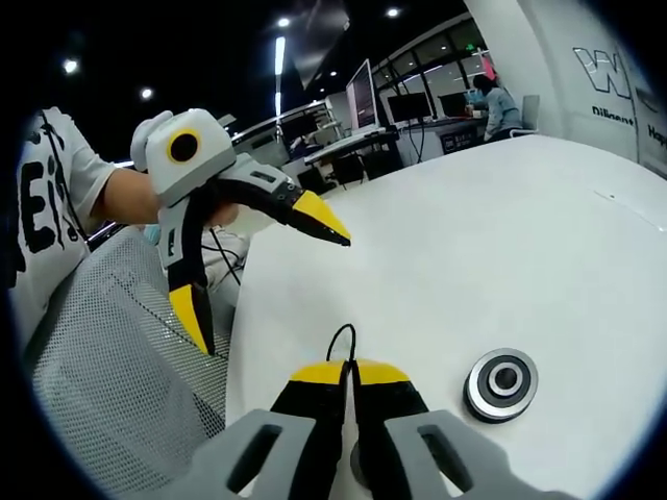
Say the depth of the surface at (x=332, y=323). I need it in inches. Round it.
approximately 7 inches
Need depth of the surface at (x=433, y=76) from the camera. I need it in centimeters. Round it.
approximately 257 centimeters
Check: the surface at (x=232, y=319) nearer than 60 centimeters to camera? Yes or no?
yes
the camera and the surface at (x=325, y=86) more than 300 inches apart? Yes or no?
no
